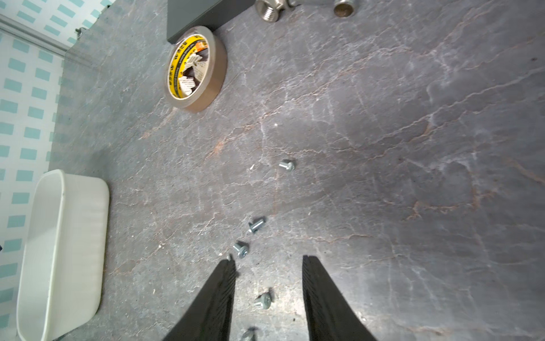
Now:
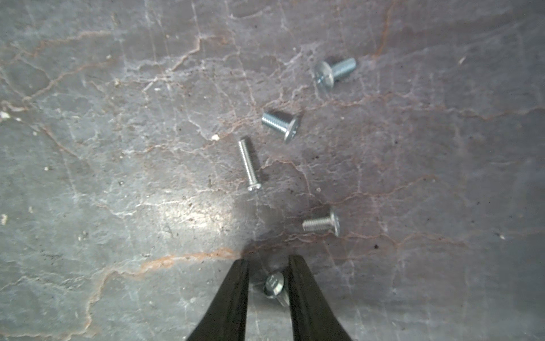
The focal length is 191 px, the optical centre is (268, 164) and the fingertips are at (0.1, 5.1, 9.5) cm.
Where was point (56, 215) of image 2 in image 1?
[169, 290]
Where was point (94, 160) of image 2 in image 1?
[182, 264]
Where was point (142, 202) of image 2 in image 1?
[196, 285]
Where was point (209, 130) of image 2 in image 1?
[218, 251]
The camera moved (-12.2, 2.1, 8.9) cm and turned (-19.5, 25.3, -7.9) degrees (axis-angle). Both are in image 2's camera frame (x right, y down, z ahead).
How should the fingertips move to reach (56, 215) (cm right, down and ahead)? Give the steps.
Match in image 1: (169, 290)
Lens distortion: small, but non-square pixels can throw off triangulation
Depth by eye ≈ 10.4 cm
Right of the camera ≈ -11.6 cm
Down from the camera ≈ 2.6 cm
Offset = (right, down, depth) - fingertips = (-11.6, 2.6, 10.4) - (0.1, 5.1, 9.5) = (-11.7, -2.5, 0.9) cm
Would closing now pinch that exact spot? no
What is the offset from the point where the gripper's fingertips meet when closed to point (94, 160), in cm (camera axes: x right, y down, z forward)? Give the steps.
Match in image 1: (182, 264)
Lens distortion: small
With the camera's turn undone = (182, 264) rotated by (19.5, -25.3, 7.9) degrees = (53, 191)
Parallax in x = 53 - 94 = -41 px
Pixels from centre = 53 - 268 = -215 px
Depth = (focal length · move right - pixels from centre · move ahead) / parallax = (191 · (-12.2) - (-215) · 8.9) / (-41) = (-2330.2 - (-1913.5)) / (-41) = -416.7 / (-41) = 10.2 cm
Right of the camera = (x - centre x) · depth / focal length = (94 - 268) · 10.2 / 191 = -9.3 cm
Down from the camera = (y - centre y) · depth / focal length = (160 - 164) · 10.2 / 191 = -0.2 cm
Offset = (right, down, depth) - fingertips = (-9.3, -0.2, 10.2) - (0.1, 5.1, 9.5) = (-9.4, -5.3, 0.7) cm
Would closing now pinch that exact spot? no
